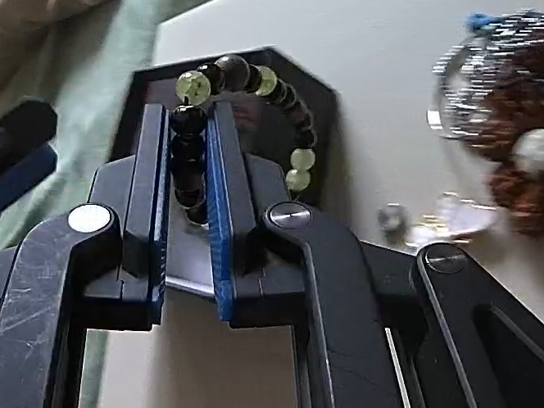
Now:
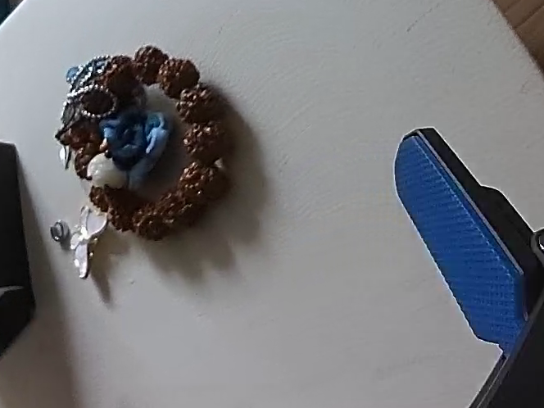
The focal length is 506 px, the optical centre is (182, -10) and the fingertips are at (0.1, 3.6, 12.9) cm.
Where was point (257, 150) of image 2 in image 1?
out of view
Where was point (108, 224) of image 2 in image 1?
[498, 223]
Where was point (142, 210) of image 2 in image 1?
out of view
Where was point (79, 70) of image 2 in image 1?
[494, 20]
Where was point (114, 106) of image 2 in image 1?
out of view
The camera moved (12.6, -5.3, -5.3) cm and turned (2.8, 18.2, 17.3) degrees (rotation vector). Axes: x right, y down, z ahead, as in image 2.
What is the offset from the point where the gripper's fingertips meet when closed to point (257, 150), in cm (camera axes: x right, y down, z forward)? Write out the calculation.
Same point in image 1: out of view, so can't triangulate
Depth ≈ 19.9 cm
Right of the camera ≈ 3.1 cm
Down from the camera ≈ 6.6 cm
From the fingertips = (right, down, depth) − fingertips = (3.1, 6.6, 19.9) − (0.1, 3.6, 12.9) = (3.0, 3.0, 7.0) cm
Between the fingers? no
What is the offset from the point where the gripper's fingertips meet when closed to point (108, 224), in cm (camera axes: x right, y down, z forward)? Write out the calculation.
Same point in image 1: (498, 223)
Lens distortion: too large to triangulate
Depth ≈ 24.1 cm
Right of the camera ≈ -3.9 cm
Down from the camera ≈ 12.2 cm
From the fingertips = (right, down, depth) − fingertips = (-3.9, 12.2, 24.1) − (0.1, 3.6, 12.9) = (-4.0, 8.6, 11.2) cm
Between the fingers? no
